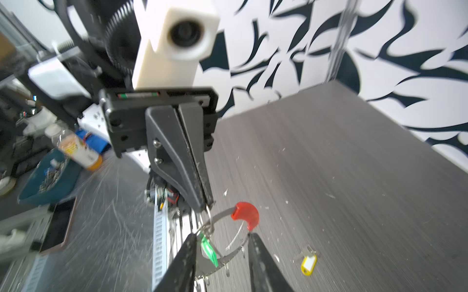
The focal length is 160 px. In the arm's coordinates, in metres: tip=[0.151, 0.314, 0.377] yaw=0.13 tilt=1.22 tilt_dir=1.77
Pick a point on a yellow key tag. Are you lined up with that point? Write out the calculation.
Yellow key tag: pixel (307, 266)
Where the gripper would land if lowered straight down: (255, 289)
Offset right in the image ≈ 0.122 m
Offset up in the image ≈ 0.035 m
Image right, in the arm's axes = (cos(yaw), sin(yaw)) = (cos(0.13), sin(0.13)) = (0.992, 0.130)
Image up, in the arm's axes = (-sin(yaw), cos(yaw)) = (-0.130, 0.992)
Move = offset right × image right + offset up × image up = 0.122 × (0.992, 0.130) + 0.035 × (-0.130, 0.992) = (0.116, 0.051) m
New position = tip + move = (0.151, 0.314) + (0.116, 0.051) = (0.267, 0.365) m
Length of the move = √(0.116² + 0.051²) = 0.127 m
Lined up (within 0.02 m)? 0.127 ≥ 0.02, so no
